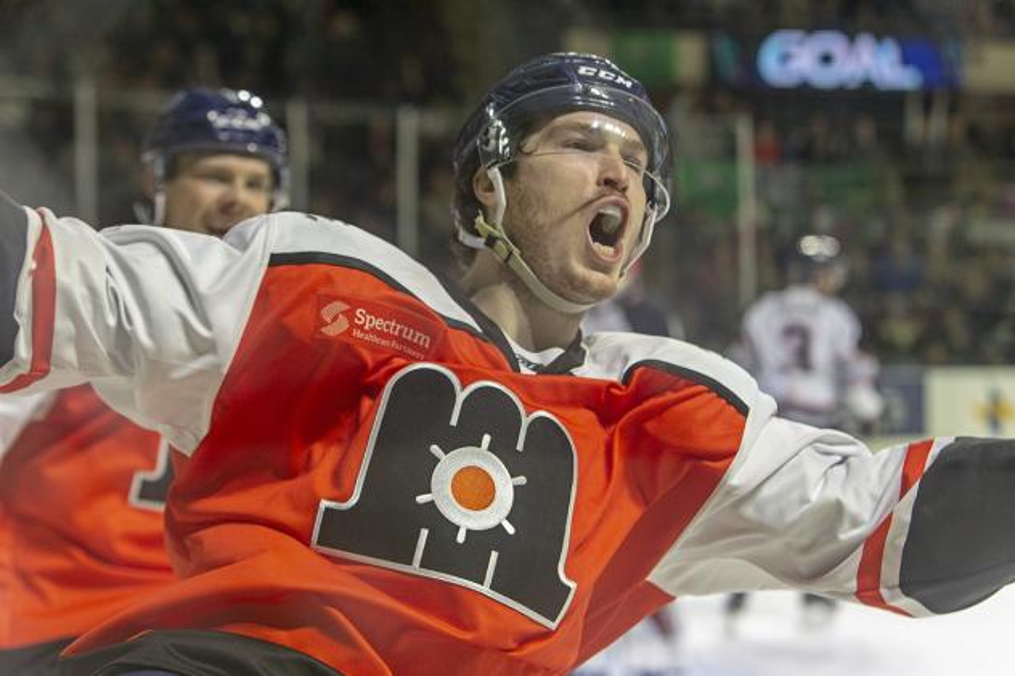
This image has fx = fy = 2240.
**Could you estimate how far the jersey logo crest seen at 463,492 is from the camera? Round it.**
2.4 m.

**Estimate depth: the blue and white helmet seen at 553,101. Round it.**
2.6 m.

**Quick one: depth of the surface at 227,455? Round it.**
2.4 m.

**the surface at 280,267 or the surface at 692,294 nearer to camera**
The surface at 280,267.

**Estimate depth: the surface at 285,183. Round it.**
3.2 m.

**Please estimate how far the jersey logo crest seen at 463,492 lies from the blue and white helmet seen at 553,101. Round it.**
0.5 m.

